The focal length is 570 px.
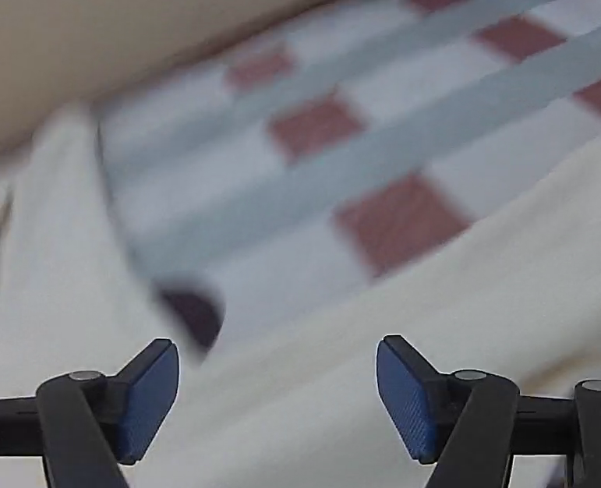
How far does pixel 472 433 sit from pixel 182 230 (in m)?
0.325

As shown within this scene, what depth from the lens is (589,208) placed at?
0.285m

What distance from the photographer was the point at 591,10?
437mm

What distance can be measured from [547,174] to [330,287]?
0.489ft

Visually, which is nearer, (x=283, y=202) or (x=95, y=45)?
(x=283, y=202)

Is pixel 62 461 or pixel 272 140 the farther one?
pixel 272 140

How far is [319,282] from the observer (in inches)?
12.38

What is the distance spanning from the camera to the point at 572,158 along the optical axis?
1.036 feet

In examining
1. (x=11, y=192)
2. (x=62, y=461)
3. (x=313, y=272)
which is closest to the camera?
(x=62, y=461)

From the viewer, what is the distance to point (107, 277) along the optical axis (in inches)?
14.27

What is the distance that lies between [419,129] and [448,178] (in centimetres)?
6.0

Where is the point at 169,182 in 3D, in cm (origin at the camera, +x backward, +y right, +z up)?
(-42.7, -9.9, 4.6)

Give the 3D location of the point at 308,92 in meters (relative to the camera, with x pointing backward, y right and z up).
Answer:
(-0.468, 0.007, 0.126)

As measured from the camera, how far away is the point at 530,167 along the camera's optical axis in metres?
0.333

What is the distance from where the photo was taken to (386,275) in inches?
11.95

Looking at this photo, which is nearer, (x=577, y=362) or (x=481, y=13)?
(x=577, y=362)

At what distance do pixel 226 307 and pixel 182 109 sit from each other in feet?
0.833

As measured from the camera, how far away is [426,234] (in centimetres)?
31.9

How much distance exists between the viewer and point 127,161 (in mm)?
467

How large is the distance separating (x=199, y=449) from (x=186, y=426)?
1.5 centimetres

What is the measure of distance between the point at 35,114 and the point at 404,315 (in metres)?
0.487

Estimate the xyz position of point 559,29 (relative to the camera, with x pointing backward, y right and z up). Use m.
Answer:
(-0.436, 0.225, 0.182)

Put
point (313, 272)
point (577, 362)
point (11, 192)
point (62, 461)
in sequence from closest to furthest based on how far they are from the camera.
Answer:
point (62, 461), point (577, 362), point (313, 272), point (11, 192)
